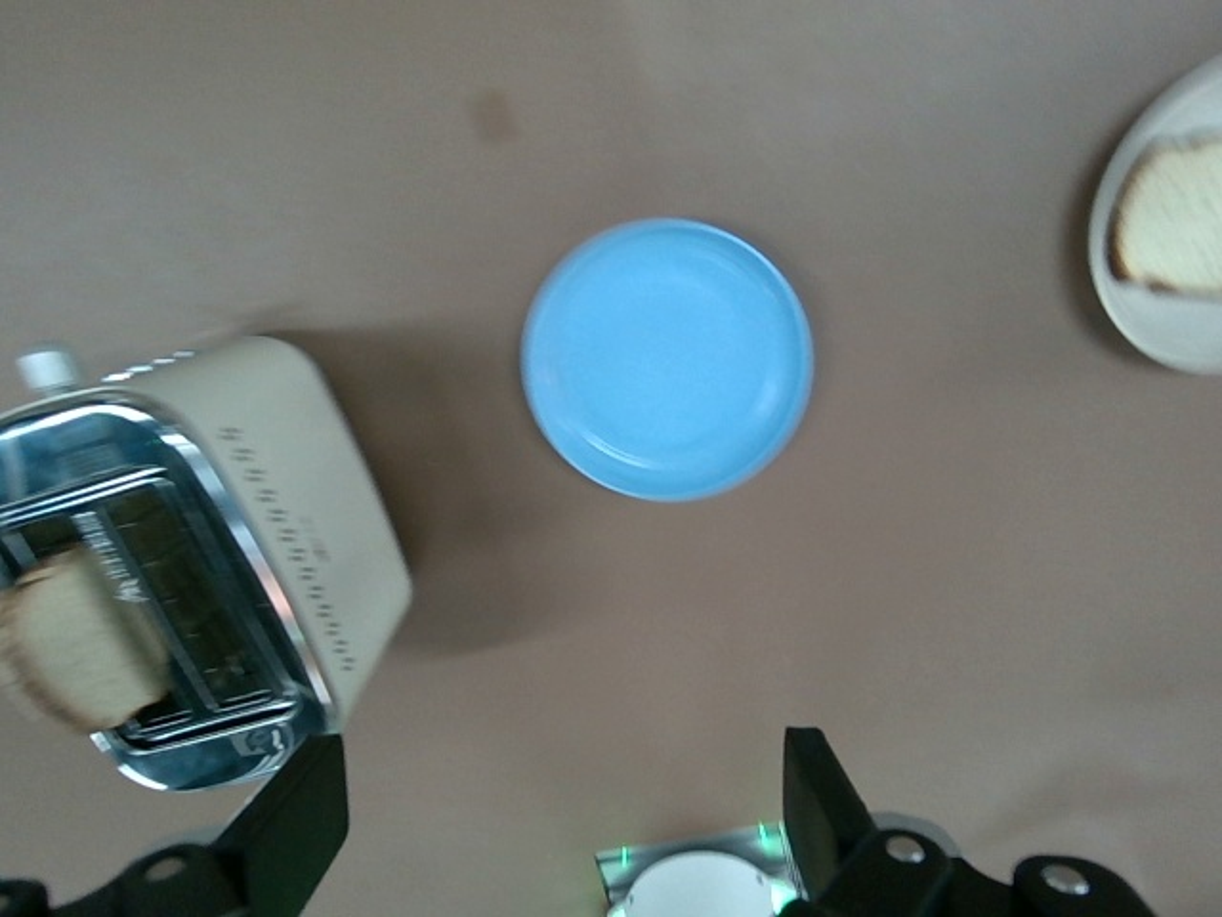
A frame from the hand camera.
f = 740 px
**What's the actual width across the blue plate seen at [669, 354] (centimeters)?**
20.5 centimeters

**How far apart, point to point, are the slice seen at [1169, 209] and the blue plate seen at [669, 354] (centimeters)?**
Looks like 34.3 centimeters.

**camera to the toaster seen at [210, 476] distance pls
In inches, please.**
The depth is 15.3 inches.

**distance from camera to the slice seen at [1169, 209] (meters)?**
It's about 0.485 meters away.

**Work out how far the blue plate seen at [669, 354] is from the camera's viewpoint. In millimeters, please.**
It's 532 millimeters away.

